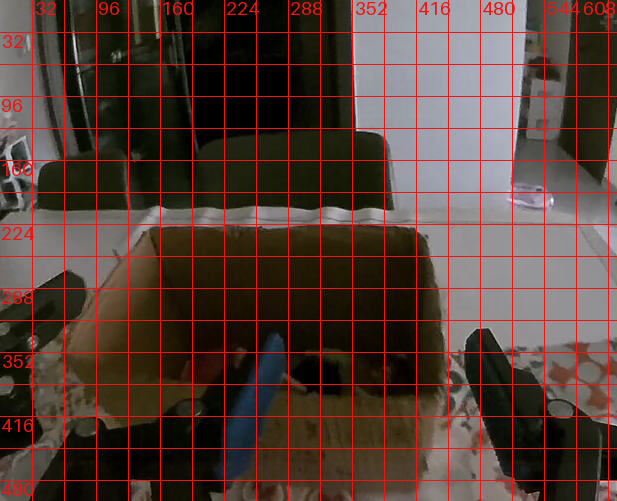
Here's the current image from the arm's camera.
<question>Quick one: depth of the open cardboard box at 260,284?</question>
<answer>0.32 meters.</answer>
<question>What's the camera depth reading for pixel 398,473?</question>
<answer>0.20 meters.</answer>
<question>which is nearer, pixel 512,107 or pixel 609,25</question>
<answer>Pixel 512,107.</answer>
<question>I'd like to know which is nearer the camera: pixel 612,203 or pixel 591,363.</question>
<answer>Pixel 591,363.</answer>
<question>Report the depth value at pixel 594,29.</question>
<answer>1.86 meters.</answer>
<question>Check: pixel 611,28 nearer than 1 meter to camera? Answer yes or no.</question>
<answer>No.</answer>
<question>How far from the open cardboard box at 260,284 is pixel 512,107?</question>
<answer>1.23 meters.</answer>
